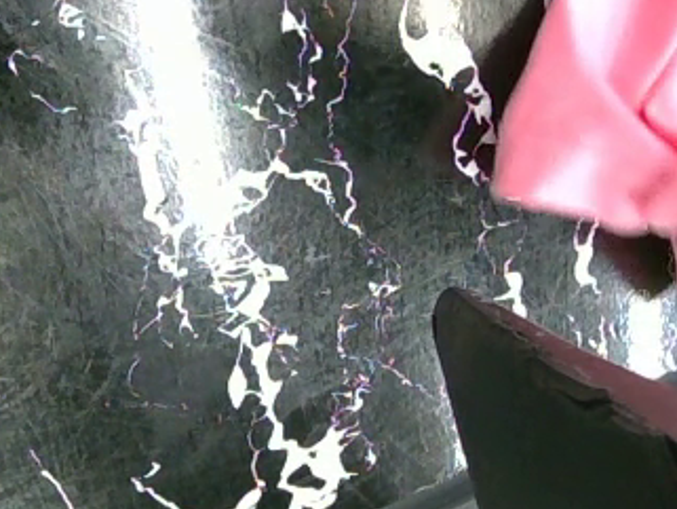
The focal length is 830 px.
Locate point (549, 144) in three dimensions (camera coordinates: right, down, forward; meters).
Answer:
(0.068, -0.036, 0.281)

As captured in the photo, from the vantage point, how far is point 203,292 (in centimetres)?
25.8

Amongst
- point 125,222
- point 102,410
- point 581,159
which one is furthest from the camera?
point 581,159

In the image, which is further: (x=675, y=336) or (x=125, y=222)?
(x=675, y=336)

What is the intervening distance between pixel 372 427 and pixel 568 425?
0.218 meters

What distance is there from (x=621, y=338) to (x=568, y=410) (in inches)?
10.95

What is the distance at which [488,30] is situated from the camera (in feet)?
0.891

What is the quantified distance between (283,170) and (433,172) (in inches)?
2.21

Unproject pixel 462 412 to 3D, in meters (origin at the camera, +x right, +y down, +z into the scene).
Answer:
(0.021, 0.027, 0.149)

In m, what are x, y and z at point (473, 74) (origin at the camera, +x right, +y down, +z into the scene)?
(0.043, -0.059, 0.276)

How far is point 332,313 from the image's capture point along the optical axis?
0.287 metres

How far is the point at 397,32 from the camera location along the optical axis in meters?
0.255

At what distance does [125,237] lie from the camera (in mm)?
237

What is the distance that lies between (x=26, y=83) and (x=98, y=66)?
2.0 centimetres

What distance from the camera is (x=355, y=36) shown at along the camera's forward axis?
24.8 cm

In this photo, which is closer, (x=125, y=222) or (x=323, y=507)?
(x=125, y=222)

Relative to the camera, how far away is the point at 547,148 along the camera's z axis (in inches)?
11.06

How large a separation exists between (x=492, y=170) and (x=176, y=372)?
129 millimetres

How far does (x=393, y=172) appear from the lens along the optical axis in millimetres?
275

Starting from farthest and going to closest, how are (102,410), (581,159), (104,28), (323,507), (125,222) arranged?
(323,507) > (581,159) > (102,410) > (125,222) > (104,28)

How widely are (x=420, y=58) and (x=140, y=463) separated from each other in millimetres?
161

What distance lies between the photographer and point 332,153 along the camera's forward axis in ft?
0.857

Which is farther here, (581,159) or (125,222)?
(581,159)
